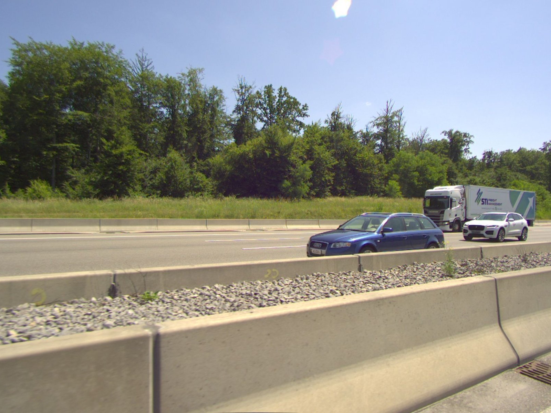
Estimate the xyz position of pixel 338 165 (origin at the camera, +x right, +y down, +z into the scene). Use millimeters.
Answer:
(10871, -6868, 59883)

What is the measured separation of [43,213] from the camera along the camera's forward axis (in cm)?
2334

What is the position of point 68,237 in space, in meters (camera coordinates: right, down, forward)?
(-9.54, 1.38, 15.19)

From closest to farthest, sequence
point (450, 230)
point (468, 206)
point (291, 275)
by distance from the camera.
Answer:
point (291, 275)
point (450, 230)
point (468, 206)

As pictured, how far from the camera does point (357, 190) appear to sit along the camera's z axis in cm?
6033

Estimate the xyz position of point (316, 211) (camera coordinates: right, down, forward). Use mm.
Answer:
(4347, 487, 36008)

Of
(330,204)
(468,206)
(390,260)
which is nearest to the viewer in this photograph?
(390,260)

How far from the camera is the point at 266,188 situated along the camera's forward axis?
158 feet

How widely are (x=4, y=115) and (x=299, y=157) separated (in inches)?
1863

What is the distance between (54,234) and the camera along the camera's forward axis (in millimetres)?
16929

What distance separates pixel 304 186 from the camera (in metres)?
47.4

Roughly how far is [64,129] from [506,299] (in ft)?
205

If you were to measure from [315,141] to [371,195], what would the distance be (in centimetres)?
1195

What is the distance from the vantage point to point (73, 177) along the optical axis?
50086 mm

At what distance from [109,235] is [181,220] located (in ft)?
22.5

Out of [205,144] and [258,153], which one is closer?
[258,153]

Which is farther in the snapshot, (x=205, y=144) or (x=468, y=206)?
(x=205, y=144)

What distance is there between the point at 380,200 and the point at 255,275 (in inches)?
1957

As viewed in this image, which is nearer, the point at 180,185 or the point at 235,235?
the point at 235,235

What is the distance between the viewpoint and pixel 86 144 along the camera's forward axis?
196 ft

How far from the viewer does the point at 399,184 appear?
65079mm

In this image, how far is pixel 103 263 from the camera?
845 centimetres

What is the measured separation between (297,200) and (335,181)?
16.3 m
